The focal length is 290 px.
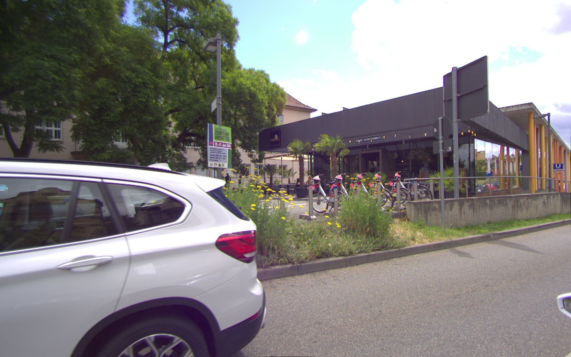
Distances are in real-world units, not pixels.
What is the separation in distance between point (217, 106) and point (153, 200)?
455 centimetres

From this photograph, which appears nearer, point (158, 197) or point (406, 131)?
point (158, 197)

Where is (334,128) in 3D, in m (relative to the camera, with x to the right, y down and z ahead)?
(2.48, -2.65, 15.64)

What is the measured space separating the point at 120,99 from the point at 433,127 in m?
11.1

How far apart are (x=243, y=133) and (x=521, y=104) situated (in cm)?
1915

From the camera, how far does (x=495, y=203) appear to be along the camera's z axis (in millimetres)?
10540

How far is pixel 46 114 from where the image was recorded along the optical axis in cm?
932

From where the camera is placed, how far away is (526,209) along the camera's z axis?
11.6 m

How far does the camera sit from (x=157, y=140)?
17.1 meters

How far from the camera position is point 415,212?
841 cm

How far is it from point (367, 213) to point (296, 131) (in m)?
12.1

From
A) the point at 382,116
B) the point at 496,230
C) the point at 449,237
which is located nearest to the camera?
the point at 449,237

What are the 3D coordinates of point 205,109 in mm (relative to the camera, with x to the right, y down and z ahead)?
(-4030, -3340, 14408)

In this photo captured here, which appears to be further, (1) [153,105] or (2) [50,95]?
(1) [153,105]

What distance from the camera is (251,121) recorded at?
18.6 m

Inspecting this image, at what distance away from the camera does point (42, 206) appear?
64.3 inches

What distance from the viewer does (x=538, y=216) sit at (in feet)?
37.6

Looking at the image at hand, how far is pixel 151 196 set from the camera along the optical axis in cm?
189

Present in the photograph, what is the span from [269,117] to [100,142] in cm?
1244

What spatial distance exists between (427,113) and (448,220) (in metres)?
4.94

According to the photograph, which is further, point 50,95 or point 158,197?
point 50,95

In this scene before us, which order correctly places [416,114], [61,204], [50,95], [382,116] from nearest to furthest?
1. [61,204]
2. [50,95]
3. [416,114]
4. [382,116]

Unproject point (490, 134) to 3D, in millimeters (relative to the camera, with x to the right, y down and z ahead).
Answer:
(11262, -2448, 16258)
